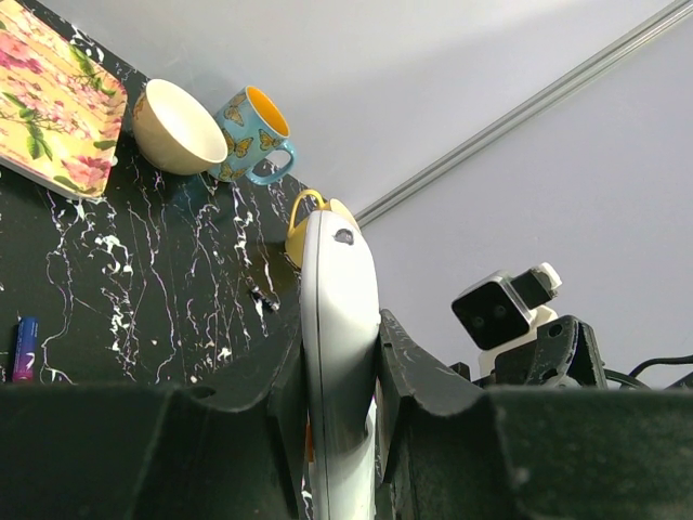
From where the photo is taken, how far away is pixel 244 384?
0.080 m

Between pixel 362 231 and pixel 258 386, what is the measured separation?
3.149ft

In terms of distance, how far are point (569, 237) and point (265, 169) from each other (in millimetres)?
572

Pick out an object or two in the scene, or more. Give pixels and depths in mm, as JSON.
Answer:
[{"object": "slim white plastic remote control", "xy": [336, 303], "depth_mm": 99}]

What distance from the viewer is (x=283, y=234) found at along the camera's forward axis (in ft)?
2.250

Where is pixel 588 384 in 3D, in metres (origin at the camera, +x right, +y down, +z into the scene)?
(0.115, 0.057, 0.199)

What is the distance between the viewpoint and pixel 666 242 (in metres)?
0.693

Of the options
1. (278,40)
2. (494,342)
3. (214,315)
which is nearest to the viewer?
(494,342)

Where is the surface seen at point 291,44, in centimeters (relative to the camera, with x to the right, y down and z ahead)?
(-8.3, -32.3, 61.9)

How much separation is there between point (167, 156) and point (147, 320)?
0.196 meters

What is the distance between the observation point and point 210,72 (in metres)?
0.617

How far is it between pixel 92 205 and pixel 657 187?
844 millimetres

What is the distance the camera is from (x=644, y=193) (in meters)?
0.729

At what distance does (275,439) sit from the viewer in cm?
6.1

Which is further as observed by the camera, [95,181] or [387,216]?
[387,216]

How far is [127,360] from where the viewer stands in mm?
336

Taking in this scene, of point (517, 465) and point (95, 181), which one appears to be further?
point (95, 181)

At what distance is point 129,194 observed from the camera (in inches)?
17.22
